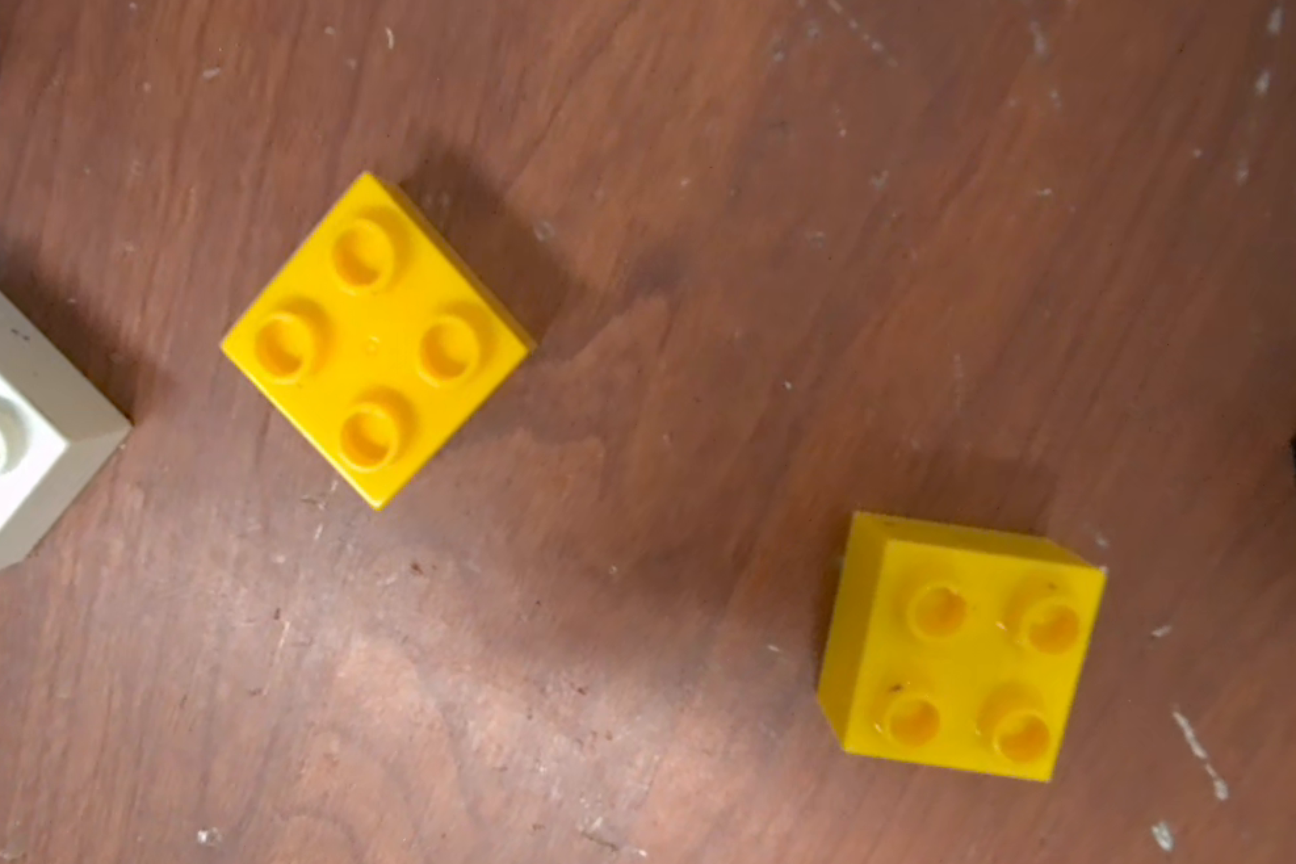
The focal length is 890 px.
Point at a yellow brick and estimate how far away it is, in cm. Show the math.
Pixel: (377, 342)
Edges: (292, 421), (456, 256)
Size in pixels = √((456 − 292)² + (421 − 256)²) = 233 px
True size ≈ 3.1 cm
Distance = focal length × true size ÷ size in pixels = 890 × 3.1 ÷ 233 = 11.8 cm
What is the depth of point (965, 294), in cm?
13.5
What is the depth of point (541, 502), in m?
0.145
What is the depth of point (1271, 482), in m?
0.140
